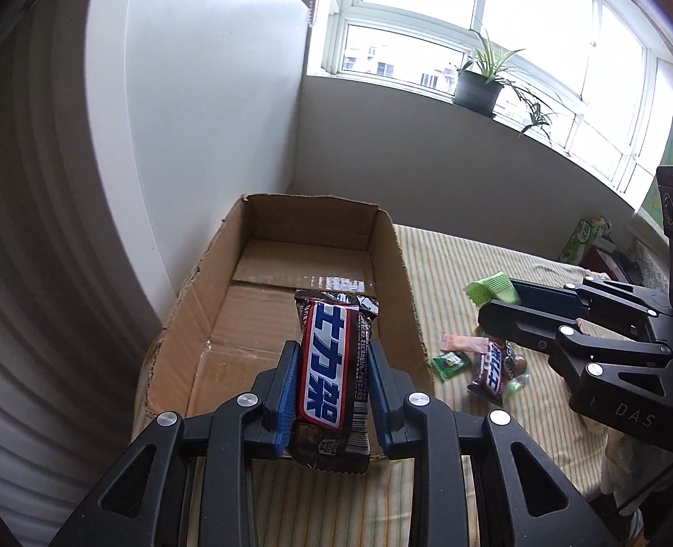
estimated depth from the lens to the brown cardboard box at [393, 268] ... 246 mm
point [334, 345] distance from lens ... 106 mm
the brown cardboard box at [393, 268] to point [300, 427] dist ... 181 mm
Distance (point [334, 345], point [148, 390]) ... 111 mm
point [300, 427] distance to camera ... 89 mm
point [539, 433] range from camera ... 174 mm
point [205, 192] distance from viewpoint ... 262 mm
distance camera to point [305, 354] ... 103 mm
